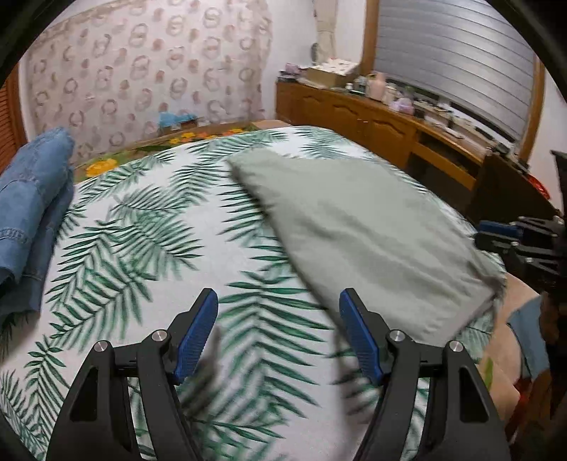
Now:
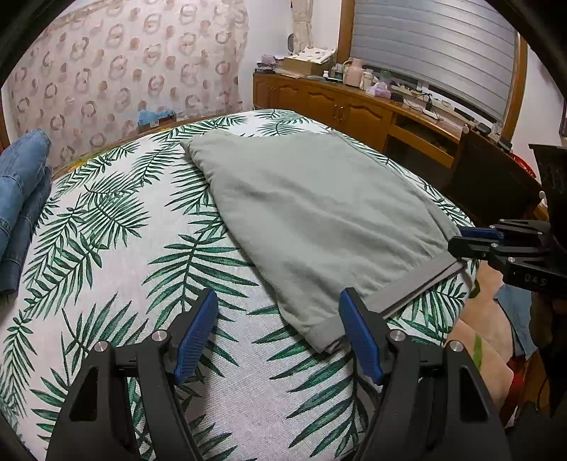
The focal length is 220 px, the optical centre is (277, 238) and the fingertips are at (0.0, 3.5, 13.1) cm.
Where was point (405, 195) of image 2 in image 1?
[448, 233]
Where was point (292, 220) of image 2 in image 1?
[359, 261]
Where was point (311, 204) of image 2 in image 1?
[374, 244]
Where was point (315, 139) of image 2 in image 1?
[362, 166]
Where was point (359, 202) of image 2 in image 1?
[413, 243]
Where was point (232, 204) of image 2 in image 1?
[297, 241]
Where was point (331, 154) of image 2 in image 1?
[381, 185]
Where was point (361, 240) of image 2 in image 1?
[422, 284]
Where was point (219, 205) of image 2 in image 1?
[282, 240]
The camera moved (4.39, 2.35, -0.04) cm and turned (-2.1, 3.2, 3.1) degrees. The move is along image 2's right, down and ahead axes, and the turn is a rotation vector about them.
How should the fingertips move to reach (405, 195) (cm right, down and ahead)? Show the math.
In image 1: (448, 233)
Lens distortion: too large to triangulate
Depth by eye ≈ 20.6 cm
Right of the camera ≈ 13.9 cm
Down from the camera ≈ -4.7 cm
Offset = (right, down, depth) − fingertips = (13.9, -4.7, 20.6) − (0.0, 3.5, 13.1) = (13.9, -8.2, 7.5) cm
Is that point where the fingertips would close? no
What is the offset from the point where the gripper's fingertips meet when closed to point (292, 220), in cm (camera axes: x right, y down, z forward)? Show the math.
In image 1: (359, 261)
Lens distortion: too large to triangulate
Depth by eye ≈ 16.8 cm
Right of the camera = (x − centre x) × depth ÷ focal length = (292 − 277) × 16.8 ÷ 220 = 1.1 cm
Down from the camera = (y − centre y) × depth ÷ focal length = (220 − 238) × 16.8 ÷ 220 = -1.4 cm
Offset = (right, down, depth) − fingertips = (1.1, -1.4, 16.8) − (0.0, 3.5, 13.1) = (1.1, -4.9, 3.7) cm
Is that point where the fingertips would close? no
